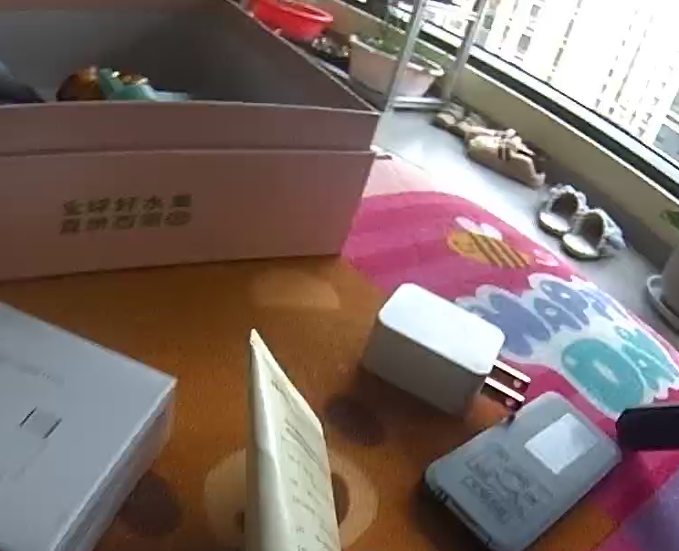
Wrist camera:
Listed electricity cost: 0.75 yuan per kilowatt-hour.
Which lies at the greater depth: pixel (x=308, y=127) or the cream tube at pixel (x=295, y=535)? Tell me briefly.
Pixel (x=308, y=127) is more distant.

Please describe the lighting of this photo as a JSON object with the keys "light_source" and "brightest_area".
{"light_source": "daylight from the window", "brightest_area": "upper right"}

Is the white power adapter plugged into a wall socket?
No, it is not.

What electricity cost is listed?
The listed electricity cost is 0.75 yuan per kilowatt-hour.

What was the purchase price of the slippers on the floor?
The photo cannot show this.

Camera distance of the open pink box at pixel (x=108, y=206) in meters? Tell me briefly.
Estimated at 0.227 metres.

